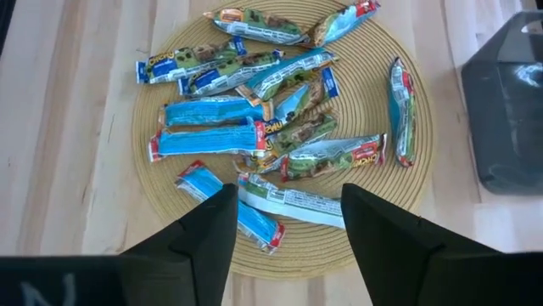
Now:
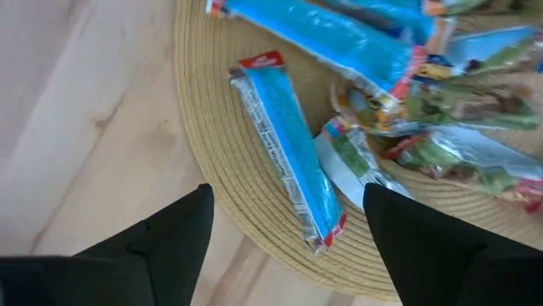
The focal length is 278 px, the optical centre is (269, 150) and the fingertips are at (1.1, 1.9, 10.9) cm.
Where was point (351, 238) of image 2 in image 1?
[296, 237]
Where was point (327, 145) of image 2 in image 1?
[242, 191]
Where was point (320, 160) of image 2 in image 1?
[244, 201]
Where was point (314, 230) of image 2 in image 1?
[261, 241]
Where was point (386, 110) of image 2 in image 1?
[261, 157]
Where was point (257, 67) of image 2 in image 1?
[189, 173]
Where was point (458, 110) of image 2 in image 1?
[297, 138]
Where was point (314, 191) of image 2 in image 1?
[247, 218]
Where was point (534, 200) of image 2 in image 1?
[374, 157]
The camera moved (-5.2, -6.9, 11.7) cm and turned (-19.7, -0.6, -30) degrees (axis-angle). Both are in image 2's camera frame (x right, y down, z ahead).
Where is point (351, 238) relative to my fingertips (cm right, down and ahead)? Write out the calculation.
In image 1: (296, 237)
Lens distortion: small
With the camera's turn undone = (296, 237) rotated by (19.7, 0.6, 30) degrees = (276, 145)
Parallax in y = 145 - 238 = -93 px
Pixels from centre = 145 - 150 = -5 px
Depth = (focal length * move down - pixels from centre * move ahead) / parallax = (278 * (-6.9) - (-5) * 11.7) / (-93) = (-1918.2 - (-58.5)) / (-93) = -1859.7 / (-93) = 20.0 cm
Right of the camera = (x - centre x) * depth / focal length = (351 - 269) * 20.0 / 278 = 5.9 cm
Down from the camera = (y - centre y) * depth / focal length = (238 - 150) * 20.0 / 278 = 6.3 cm
From the fingertips = (right, down, depth) - fingertips = (5.9, 6.3, 20.0) - (1.1, 1.9, 10.9) = (4.8, 4.4, 9.1) cm
Is that point where the fingertips would close? no
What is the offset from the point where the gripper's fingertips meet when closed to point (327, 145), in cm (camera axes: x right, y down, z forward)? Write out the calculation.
In image 1: (242, 191)
Lens distortion: small
With the camera's turn undone = (242, 191) rotated by (19.7, 0.6, 30) degrees = (252, 80)
Parallax in x = 252 - 327 = -75 px
Pixels from centre = 252 - 269 = -17 px
Depth = (focal length * move right - pixels from centre * move ahead) / parallax = (278 * (-5.2) - (-17) * 11.7) / (-75) = (-1445.6 - (-198.9)) / (-75) = -1246.7 / (-75) = 16.6 cm
Right of the camera = (x - centre x) * depth / focal length = (327 - 269) * 16.6 / 278 = 3.5 cm
Down from the camera = (y - centre y) * depth / focal length = (145 - 150) * 16.6 / 278 = -0.3 cm
From the fingertips = (right, down, depth) - fingertips = (3.5, -0.3, 16.6) - (1.1, 1.9, 10.9) = (2.4, -2.2, 5.7) cm
Is that point where the fingertips would close? no
